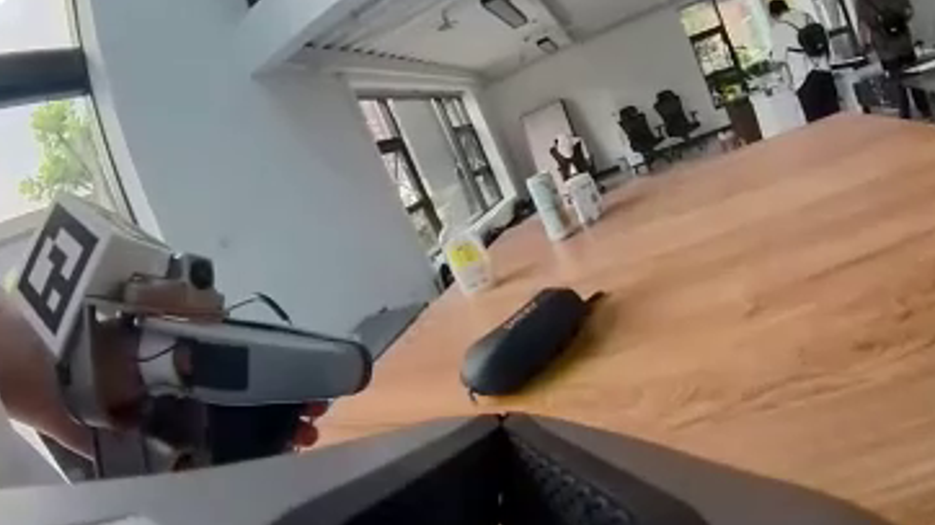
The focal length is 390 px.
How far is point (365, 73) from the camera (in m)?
3.756
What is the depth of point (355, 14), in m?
2.950
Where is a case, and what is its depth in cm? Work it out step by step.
Location: (525, 337)
Endpoints: (512, 315), (551, 363)
Apparent size = √((551 − 512)² + (363 − 315)²) = 62 px
Real size ≈ 6.3 cm
Distance from the camera = focal length × real size ÷ apparent size = 390 × 6.3 ÷ 62 = 39.6 cm
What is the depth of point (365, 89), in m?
3.935
